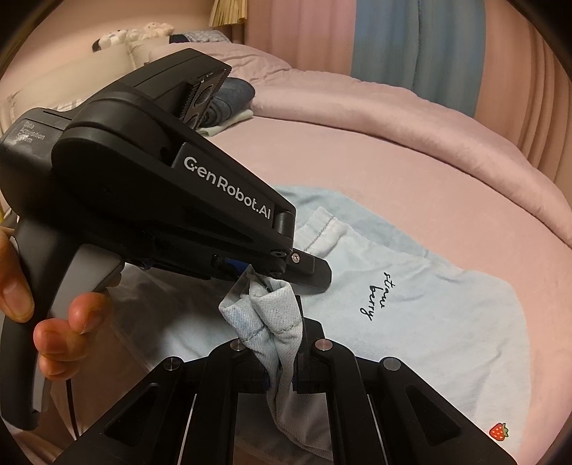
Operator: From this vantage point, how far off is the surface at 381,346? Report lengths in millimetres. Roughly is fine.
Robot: 121 mm.
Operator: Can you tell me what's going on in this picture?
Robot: A hand-held black gripper is pinching a bunched-up part of a pale blue garment lying on a pink surface, with cushions and curtains behind it.
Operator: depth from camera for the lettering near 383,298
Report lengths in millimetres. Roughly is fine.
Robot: 145 mm.
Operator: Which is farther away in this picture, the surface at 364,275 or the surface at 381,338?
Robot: The surface at 364,275.
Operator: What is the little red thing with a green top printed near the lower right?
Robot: A strawberry
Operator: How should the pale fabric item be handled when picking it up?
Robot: Grip a fold of it gently and lift slowly so it doesn't snag or stretch.
